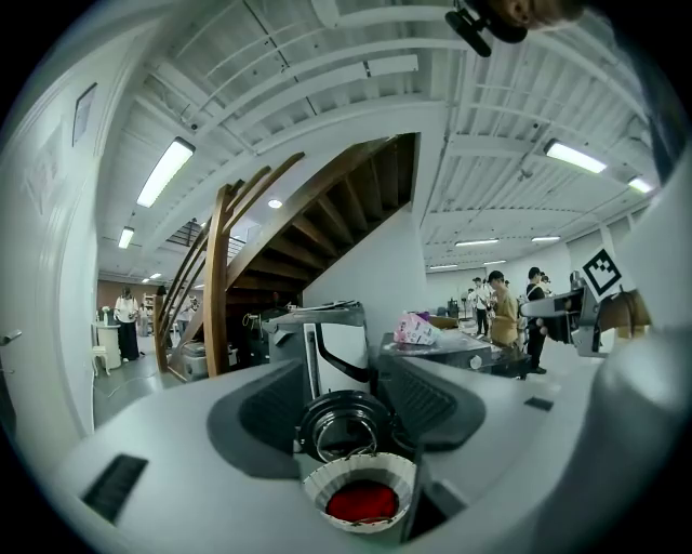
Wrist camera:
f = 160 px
> Judge whether the spot at [444, 206] lies more than 1 m away from the camera. (Y/N)
Y
> Estimate depth: the spot at [330, 322]. [metres] Just the number.
0.98
> Determine whether the spot at [422, 285] is located at a distance greater than 3 m from the camera. (Y/N)
N
> The spot at [297, 284]: more than 1.4 m from the lens or not? (Y/N)
Y
